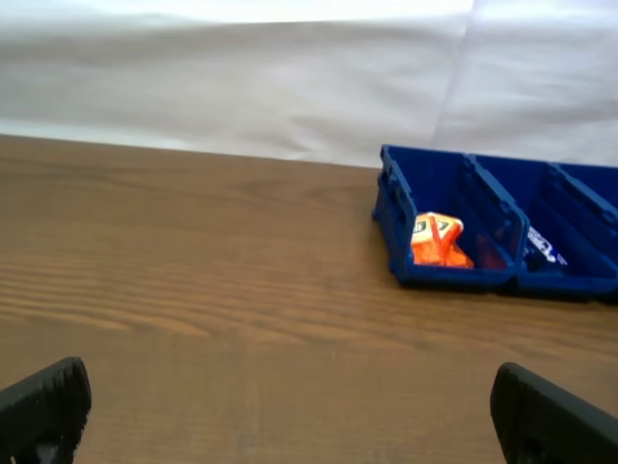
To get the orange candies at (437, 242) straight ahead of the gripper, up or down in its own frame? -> down
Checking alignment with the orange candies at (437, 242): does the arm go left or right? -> right
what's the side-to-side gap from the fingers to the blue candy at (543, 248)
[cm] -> right: 24.0
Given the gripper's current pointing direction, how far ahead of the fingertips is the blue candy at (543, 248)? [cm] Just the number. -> 30.5
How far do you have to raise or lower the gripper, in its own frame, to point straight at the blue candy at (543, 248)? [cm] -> down: 12.2
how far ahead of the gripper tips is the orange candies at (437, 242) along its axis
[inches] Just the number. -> 11.0
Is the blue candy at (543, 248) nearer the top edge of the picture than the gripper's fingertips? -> yes
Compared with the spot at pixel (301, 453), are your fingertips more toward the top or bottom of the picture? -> top
